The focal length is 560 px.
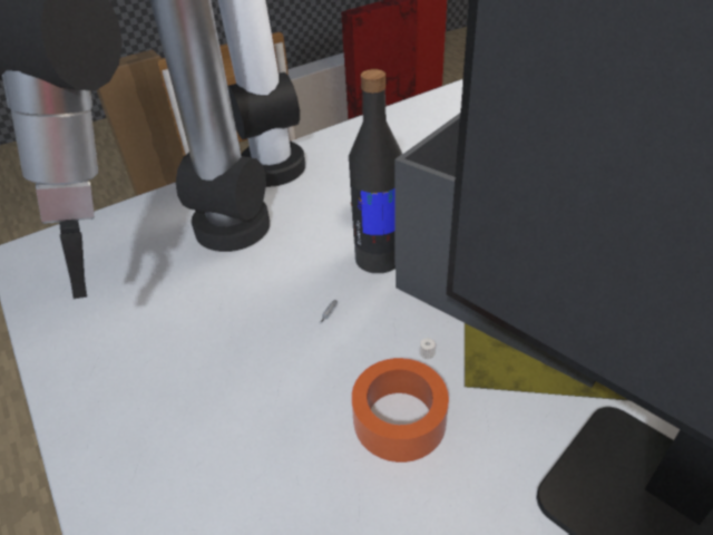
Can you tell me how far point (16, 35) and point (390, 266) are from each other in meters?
0.55

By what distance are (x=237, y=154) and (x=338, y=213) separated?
0.21 m

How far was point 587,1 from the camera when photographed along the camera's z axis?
37.3cm

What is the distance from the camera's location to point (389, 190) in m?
0.78

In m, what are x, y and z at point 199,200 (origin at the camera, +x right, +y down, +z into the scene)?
(-0.245, -0.106, 0.886)

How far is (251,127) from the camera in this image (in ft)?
3.25

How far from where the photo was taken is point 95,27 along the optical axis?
1.767 feet

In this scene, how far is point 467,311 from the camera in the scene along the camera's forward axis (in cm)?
76.9

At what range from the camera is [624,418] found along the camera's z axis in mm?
654

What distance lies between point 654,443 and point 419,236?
0.36m

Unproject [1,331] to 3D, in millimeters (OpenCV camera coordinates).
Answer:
(-1317, 238, 2095)

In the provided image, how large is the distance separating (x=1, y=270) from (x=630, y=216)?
934mm

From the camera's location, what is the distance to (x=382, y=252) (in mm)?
846

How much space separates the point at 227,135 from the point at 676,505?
2.377 ft

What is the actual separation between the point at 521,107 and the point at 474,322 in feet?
1.26

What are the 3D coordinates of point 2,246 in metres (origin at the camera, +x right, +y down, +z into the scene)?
(-0.610, -0.036, 0.974)

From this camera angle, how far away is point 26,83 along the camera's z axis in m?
0.53

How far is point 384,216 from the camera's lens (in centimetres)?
80.3
